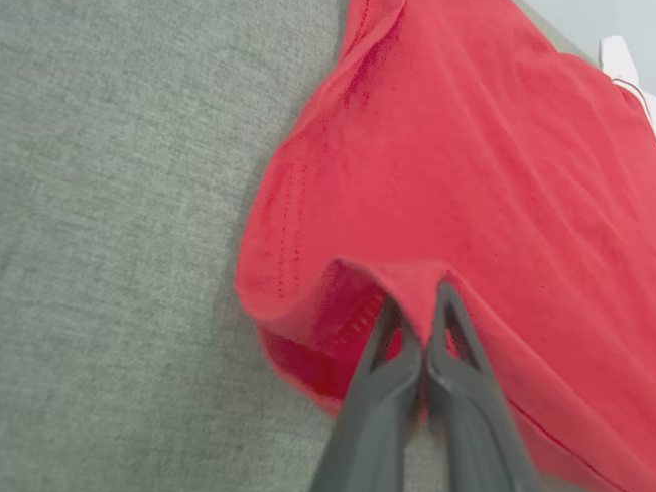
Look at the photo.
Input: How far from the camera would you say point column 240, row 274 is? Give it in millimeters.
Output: 144
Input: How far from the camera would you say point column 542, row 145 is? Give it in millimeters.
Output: 257
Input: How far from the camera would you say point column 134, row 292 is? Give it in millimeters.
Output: 132
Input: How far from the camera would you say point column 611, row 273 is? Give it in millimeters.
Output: 248
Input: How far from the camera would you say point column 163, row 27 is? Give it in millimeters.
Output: 166
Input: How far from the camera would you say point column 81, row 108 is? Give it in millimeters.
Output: 143
